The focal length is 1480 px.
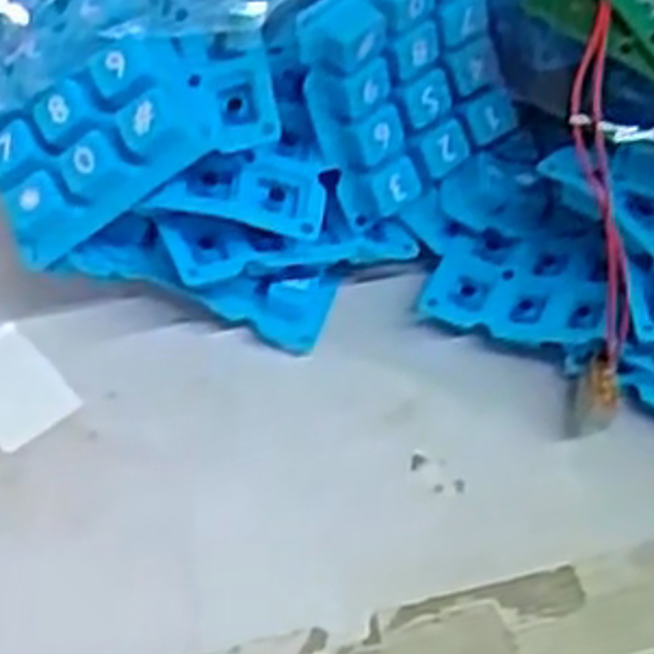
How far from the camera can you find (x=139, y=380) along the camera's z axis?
1.107ft

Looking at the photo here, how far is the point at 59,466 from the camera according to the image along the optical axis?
0.327 meters

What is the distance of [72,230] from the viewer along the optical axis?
1.027ft

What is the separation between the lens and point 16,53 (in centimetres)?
32.0

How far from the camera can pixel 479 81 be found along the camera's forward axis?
33.4cm

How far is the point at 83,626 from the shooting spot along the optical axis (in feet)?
0.991

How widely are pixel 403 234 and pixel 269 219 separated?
3.8 cm

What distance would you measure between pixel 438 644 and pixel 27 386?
109 millimetres

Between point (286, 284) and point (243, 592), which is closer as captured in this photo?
point (243, 592)

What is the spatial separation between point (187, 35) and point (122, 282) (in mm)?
65

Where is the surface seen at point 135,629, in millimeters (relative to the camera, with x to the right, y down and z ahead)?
(-39, 61, 302)

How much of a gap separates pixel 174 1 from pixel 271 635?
133 millimetres

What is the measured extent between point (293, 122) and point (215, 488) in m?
0.082

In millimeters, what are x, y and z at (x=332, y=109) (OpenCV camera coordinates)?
(1, -46, 315)

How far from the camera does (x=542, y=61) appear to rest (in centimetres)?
33.3

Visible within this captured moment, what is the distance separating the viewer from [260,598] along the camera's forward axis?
30.6 cm

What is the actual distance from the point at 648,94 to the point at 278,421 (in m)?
0.107

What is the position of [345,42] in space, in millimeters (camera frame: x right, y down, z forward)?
(4, -57, 298)

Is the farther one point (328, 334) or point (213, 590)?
point (328, 334)

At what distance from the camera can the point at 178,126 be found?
30.5 cm
